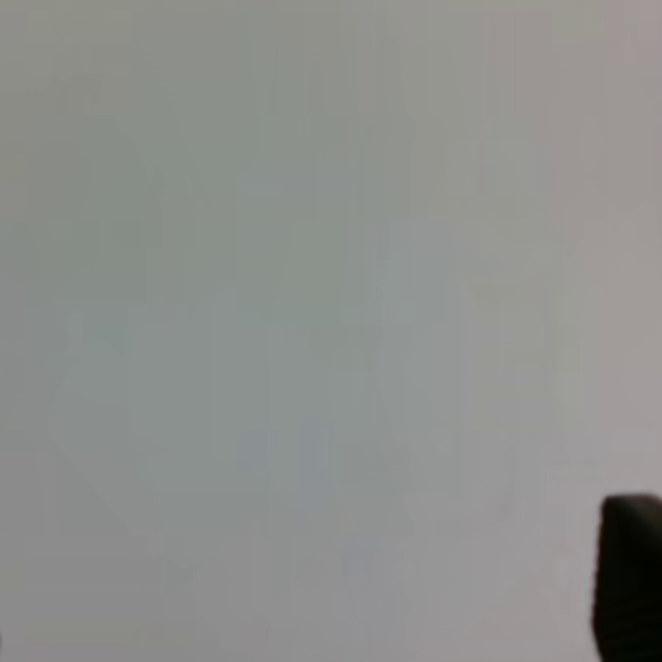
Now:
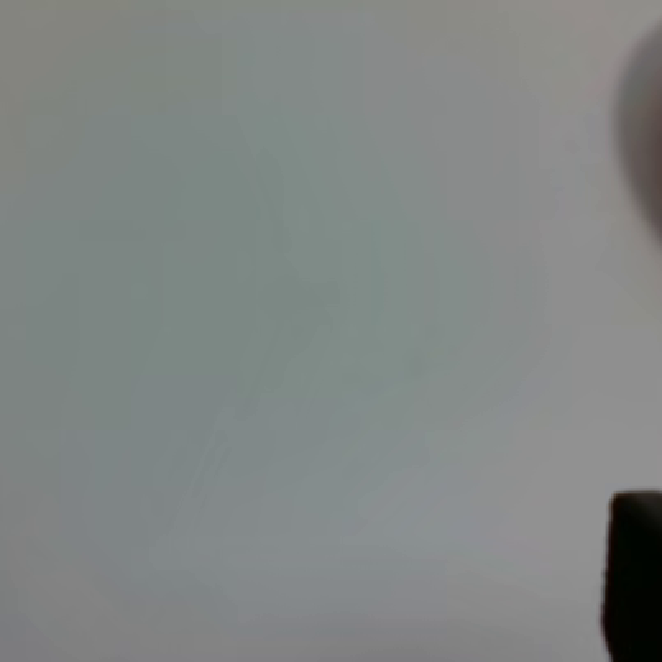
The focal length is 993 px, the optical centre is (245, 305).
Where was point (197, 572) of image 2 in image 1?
out of view
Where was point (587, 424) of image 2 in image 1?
hidden
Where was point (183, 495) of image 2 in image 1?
out of view
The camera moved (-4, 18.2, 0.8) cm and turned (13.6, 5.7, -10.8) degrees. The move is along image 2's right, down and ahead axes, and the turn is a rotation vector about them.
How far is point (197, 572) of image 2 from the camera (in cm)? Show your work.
In image 1: out of view, so can't triangulate
Depth ≈ 35.0 cm
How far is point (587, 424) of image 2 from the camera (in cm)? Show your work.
In image 1: hidden, so can't triangulate
Depth ≈ 40.4 cm
